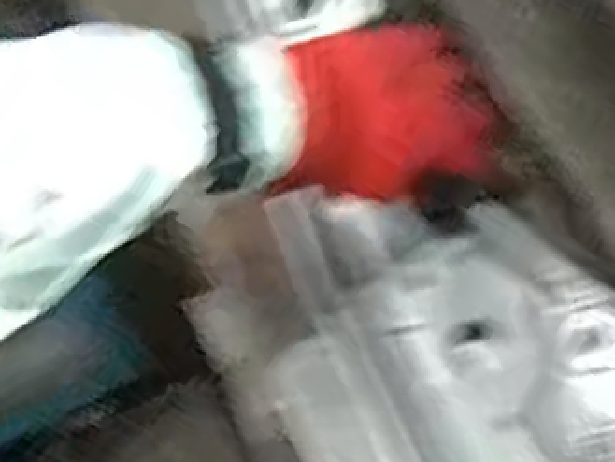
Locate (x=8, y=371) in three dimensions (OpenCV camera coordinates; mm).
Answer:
(-390, 184, 1414)

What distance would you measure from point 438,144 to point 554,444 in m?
0.14

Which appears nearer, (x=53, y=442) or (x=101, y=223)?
(x=101, y=223)

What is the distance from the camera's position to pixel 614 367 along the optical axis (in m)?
0.44

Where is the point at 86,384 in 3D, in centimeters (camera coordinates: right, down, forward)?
(-29.8, 20.9, 145.6)

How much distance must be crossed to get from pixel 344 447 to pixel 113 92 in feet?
0.68

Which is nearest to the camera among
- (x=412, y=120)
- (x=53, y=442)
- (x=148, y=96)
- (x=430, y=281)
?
(x=148, y=96)

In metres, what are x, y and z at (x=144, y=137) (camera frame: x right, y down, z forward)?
(-0.057, -0.033, 0.379)

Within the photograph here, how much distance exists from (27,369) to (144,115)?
110.9cm

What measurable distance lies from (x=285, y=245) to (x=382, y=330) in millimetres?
75

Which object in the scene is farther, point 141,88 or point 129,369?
point 129,369

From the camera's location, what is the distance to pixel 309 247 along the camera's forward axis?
0.54m

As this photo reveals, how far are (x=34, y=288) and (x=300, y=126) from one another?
11.5 centimetres

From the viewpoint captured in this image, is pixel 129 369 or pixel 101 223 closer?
pixel 101 223

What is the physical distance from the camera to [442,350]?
0.50m

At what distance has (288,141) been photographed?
1.337 feet

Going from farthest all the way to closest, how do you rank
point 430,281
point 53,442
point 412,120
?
point 53,442 > point 430,281 > point 412,120

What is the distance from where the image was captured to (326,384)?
51.9 cm

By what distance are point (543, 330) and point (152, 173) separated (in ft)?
0.64

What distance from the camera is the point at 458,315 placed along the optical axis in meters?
0.50

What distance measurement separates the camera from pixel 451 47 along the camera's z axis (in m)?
0.48

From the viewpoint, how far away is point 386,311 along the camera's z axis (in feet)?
1.67

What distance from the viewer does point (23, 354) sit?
141.7 cm
